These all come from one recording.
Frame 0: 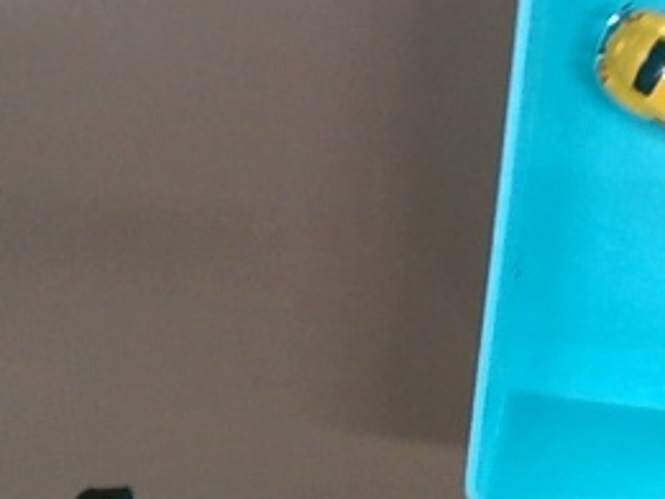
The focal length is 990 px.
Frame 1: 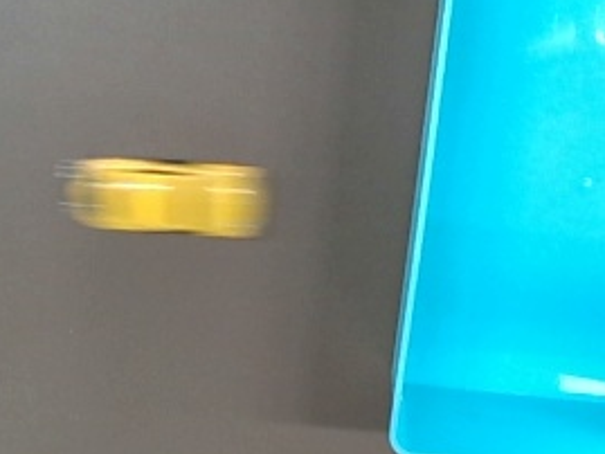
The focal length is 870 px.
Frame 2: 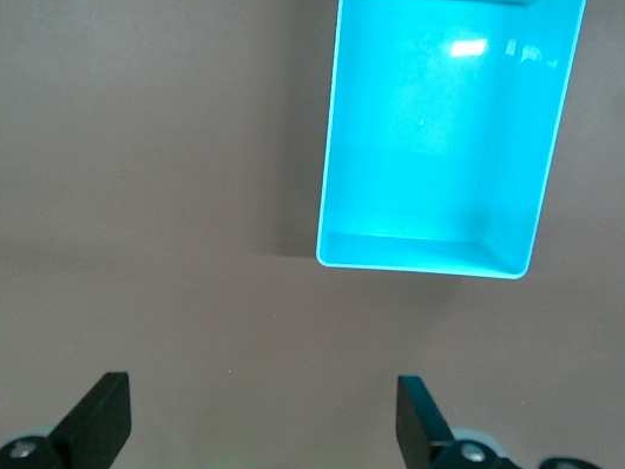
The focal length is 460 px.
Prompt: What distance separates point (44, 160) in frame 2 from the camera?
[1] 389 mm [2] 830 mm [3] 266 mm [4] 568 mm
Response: [4]

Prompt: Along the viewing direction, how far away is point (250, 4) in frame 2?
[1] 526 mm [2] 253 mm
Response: [1]

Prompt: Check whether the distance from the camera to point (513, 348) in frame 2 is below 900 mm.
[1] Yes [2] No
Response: [1]

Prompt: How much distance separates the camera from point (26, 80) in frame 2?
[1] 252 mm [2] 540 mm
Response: [2]

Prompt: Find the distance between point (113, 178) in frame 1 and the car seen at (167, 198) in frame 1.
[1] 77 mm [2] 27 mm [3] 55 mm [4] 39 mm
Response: [4]

